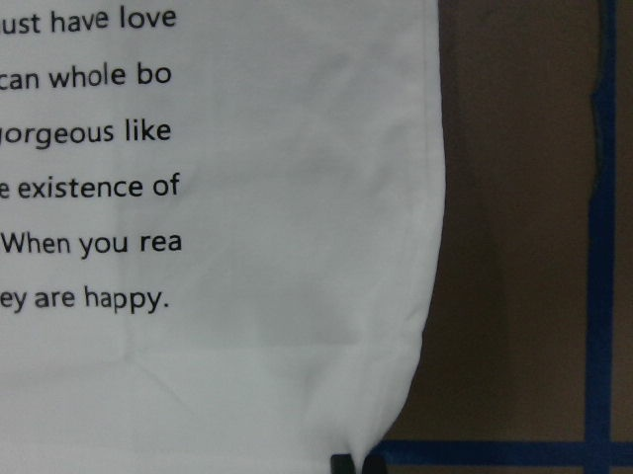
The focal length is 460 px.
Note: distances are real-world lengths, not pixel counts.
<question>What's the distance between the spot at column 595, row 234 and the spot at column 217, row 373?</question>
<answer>15.9 cm or so.</answer>
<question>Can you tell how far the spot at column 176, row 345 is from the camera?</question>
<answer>It's roughly 18.3 cm from the lens.</answer>
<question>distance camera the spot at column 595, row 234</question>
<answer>Estimated at 17.9 cm.</answer>
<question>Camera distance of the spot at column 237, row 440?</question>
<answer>The depth is 18.2 cm.</answer>
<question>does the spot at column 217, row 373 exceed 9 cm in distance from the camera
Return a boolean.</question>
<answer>true</answer>
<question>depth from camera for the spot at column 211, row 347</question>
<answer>Its depth is about 18.2 cm.</answer>
